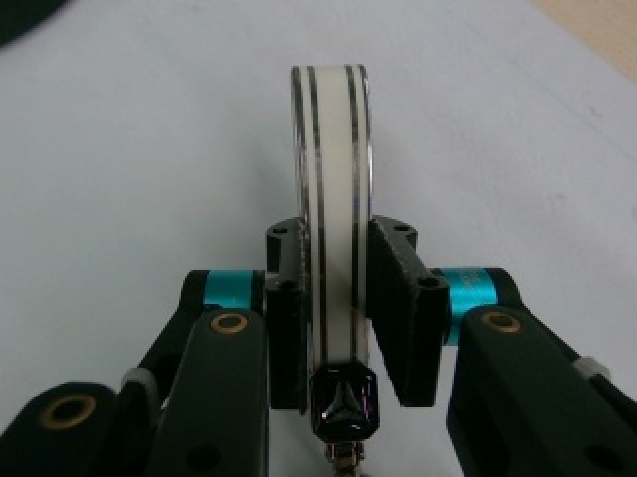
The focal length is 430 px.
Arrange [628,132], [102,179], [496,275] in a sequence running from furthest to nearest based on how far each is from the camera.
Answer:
[628,132], [102,179], [496,275]

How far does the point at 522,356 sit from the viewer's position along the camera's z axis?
0.206ft

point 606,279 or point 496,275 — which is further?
point 606,279

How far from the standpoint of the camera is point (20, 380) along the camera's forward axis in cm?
11.4

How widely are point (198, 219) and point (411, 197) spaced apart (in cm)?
6.7

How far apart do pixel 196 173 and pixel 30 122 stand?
0.06 metres

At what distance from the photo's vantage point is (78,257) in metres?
0.12

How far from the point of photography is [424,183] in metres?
0.14

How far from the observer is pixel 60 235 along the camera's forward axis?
0.13 m

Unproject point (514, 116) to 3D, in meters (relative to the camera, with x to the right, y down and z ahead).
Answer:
(0.066, -0.042, 0.150)

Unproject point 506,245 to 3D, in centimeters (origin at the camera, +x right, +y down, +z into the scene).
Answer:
(5.8, 0.2, 13.8)

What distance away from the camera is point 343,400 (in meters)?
0.09

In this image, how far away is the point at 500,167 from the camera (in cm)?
14.5

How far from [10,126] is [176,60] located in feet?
0.19

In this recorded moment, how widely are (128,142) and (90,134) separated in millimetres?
13

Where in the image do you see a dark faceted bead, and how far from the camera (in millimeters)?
[347,406], 88 millimeters

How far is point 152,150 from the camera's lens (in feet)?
0.45

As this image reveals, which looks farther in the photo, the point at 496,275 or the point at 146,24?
the point at 146,24
